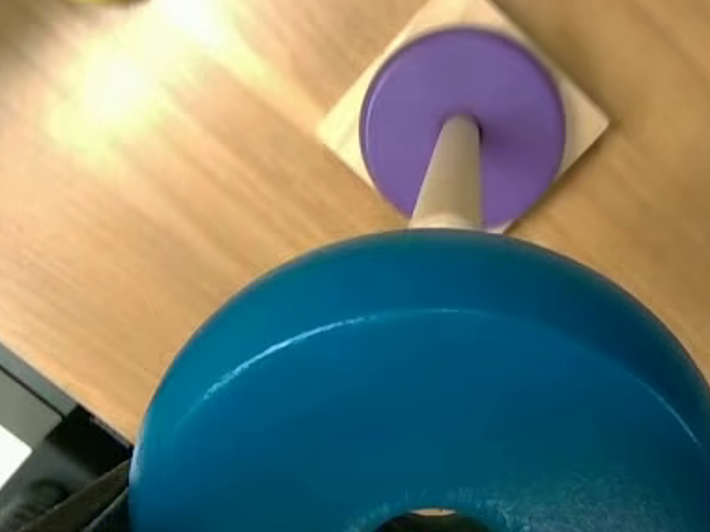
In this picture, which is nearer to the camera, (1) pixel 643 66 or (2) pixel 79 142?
(1) pixel 643 66

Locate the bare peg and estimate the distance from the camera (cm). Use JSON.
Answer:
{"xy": [451, 174], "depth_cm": 18.9}

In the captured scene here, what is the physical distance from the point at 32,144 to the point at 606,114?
0.248 metres

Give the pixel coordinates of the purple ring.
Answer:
[492,94]

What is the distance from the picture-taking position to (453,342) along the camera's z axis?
0.218 ft

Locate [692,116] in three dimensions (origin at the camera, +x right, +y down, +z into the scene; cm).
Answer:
(13.9, -6.2, 28.4)

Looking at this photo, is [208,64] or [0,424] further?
[0,424]

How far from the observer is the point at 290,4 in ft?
0.970

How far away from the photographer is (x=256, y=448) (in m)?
0.073

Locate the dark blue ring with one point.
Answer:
(434, 346)

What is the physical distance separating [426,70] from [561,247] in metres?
0.104

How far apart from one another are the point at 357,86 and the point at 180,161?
90 millimetres

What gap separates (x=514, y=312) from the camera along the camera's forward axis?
0.066 m

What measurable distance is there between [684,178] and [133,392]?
27.1cm

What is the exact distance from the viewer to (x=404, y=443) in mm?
70

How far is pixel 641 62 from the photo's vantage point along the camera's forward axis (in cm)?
28.1

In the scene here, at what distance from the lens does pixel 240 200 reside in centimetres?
32.4

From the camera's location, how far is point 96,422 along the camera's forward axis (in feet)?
1.282

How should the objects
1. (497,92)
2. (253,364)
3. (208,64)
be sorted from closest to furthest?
(253,364) → (497,92) → (208,64)

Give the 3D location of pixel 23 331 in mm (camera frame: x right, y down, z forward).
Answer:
(-155, 31, 360)
